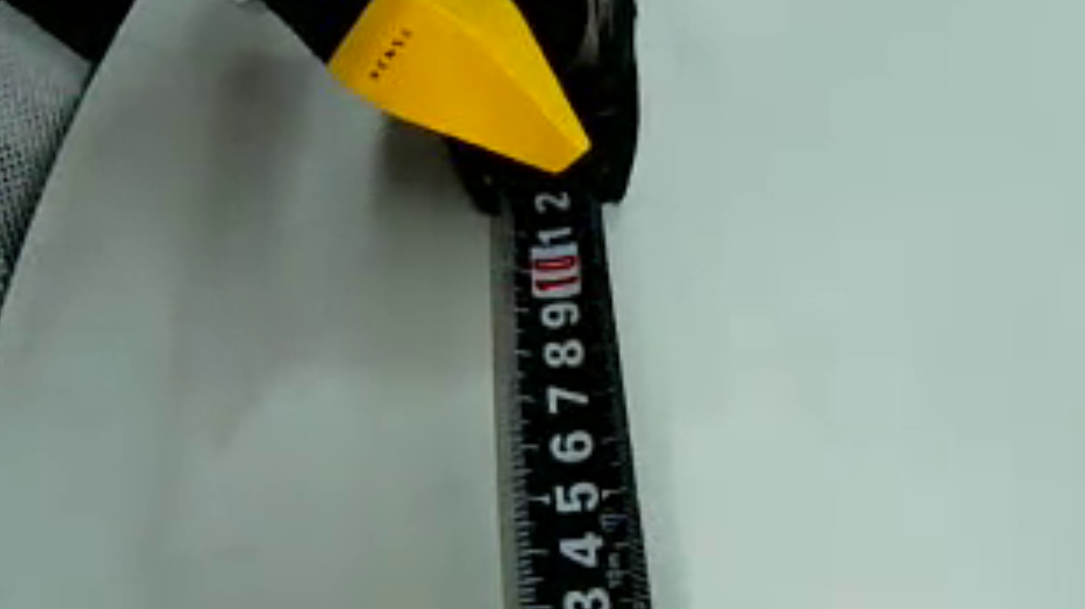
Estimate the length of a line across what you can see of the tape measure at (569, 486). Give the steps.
Physical span ≈ 2.2 cm
Edge pixels: (506, 493), (635, 480)
Apparent span = sqrt((635 - 506)^2 + (493 - 480)^2) = 130 px
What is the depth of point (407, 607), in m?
0.139
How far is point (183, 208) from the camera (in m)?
0.190
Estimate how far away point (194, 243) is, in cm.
18.4
